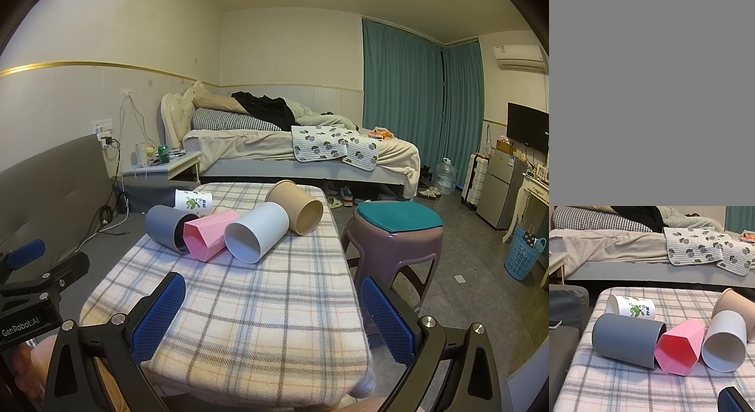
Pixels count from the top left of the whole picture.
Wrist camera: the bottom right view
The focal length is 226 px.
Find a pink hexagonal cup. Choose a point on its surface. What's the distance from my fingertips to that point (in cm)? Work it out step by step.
Where the fingertips would meet: pixel (627, 384), depth ~ 13.1 cm
Pink hexagonal cup: pixel (680, 347), depth ~ 30.4 cm
Forward = object depth - fingertip depth = 30.4 - 13.1 = 17.3 cm
Right of the fingertips ~ 7.3 cm
Down from the fingertips ~ -0.4 cm
Total distance = sqrt(forward**2 + right**2 + down**2) = sqrt(17.3**2 + 7.3**2 + (-0.4)**2) = 18.8 cm
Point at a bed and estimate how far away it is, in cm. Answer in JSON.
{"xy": [655, 246], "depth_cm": 150.2}
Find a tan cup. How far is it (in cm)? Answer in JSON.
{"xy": [741, 309], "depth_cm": 38.1}
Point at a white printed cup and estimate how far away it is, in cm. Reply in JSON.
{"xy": [631, 306], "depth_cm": 40.9}
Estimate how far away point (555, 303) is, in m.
0.863
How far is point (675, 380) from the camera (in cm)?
31.2
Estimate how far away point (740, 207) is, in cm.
259.9
